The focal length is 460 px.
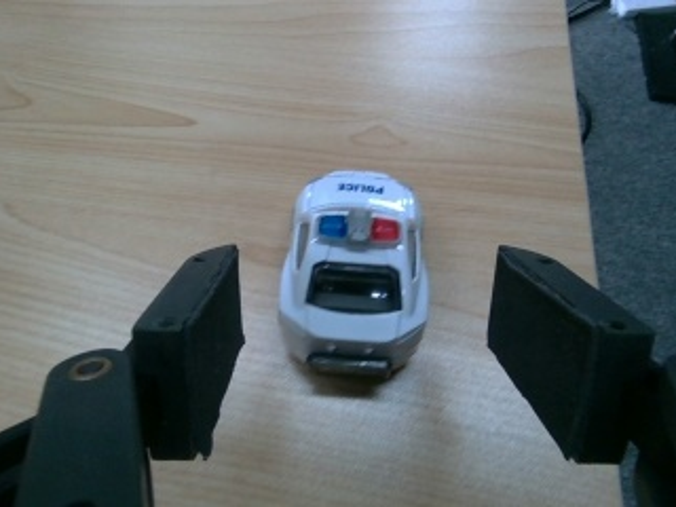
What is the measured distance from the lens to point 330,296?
11.7cm

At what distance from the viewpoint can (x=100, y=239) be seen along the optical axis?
157mm

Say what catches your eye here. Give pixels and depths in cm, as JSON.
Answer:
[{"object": "toy car", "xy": [355, 277], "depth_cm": 11.7}]

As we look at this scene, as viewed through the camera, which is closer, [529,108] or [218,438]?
[218,438]

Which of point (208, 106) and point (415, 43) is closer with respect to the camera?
point (208, 106)

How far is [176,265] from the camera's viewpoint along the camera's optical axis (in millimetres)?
153

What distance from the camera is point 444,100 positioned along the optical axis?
7.51 inches

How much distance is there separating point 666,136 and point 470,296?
3.769ft

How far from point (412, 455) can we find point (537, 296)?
0.065 m

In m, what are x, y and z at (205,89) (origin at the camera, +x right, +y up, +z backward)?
(-0.056, 0.069, -0.192)

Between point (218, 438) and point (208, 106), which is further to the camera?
point (208, 106)

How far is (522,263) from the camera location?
9.3 centimetres

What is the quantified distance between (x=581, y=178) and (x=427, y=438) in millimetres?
113

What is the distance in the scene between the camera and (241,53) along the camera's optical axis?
0.203 m

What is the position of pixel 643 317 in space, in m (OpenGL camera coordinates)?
(0.546, -0.116, -0.830)

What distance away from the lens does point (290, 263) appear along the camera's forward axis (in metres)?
0.126

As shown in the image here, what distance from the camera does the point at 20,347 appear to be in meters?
0.138

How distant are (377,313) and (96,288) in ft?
0.311
